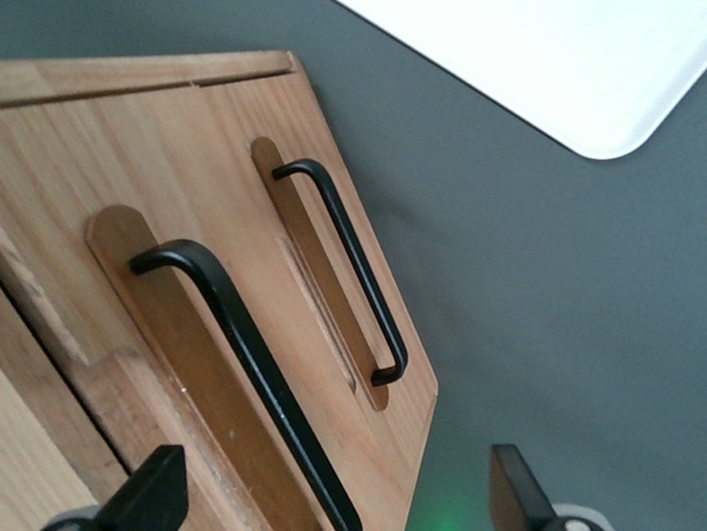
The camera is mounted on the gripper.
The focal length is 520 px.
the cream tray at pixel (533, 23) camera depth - 36.6 cm
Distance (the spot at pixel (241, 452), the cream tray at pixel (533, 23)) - 34.1 cm
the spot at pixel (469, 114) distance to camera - 40.8 cm
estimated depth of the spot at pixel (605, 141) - 38.0 cm
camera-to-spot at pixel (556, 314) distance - 45.1 cm
